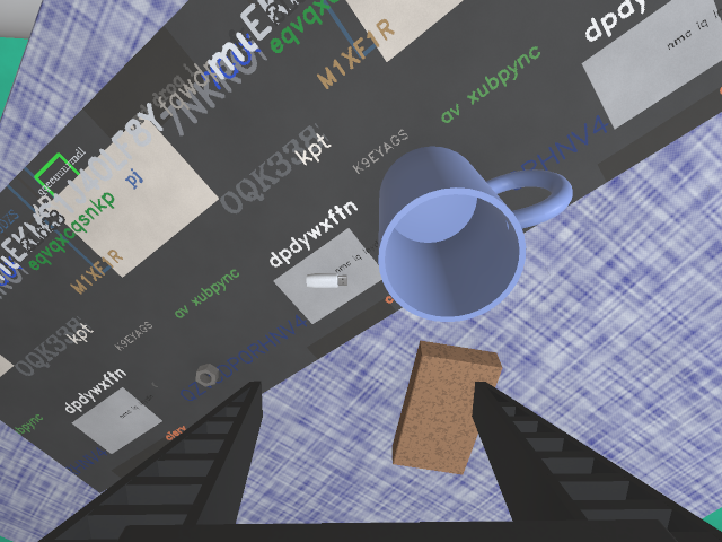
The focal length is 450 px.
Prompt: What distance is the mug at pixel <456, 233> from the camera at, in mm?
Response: 313

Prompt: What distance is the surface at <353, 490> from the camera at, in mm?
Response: 434

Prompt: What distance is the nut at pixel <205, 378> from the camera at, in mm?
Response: 378

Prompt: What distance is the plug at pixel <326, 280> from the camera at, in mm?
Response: 328

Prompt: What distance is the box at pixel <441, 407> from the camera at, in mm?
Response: 358

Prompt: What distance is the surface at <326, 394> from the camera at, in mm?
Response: 385

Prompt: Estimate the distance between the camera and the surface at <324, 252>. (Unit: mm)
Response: 328

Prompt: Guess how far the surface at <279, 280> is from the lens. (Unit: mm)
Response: 339

